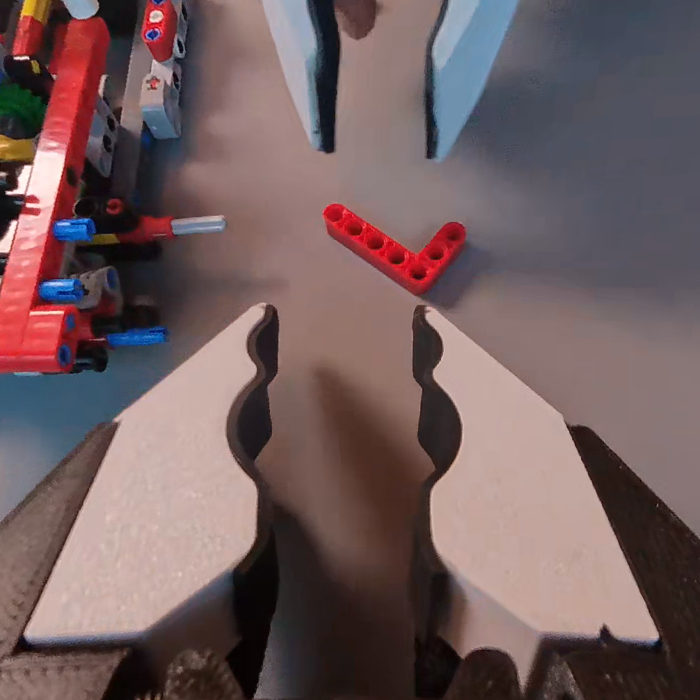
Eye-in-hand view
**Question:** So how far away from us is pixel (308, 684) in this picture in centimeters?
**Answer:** 13.2 cm

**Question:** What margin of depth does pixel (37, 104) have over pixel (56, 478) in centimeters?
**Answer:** 9.0 cm

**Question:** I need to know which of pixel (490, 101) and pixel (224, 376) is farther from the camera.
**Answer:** pixel (490, 101)

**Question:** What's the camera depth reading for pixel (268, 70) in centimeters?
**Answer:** 20.4 cm

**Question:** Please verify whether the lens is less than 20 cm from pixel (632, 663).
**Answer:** yes

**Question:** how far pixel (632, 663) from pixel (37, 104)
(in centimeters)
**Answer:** 20.1 cm

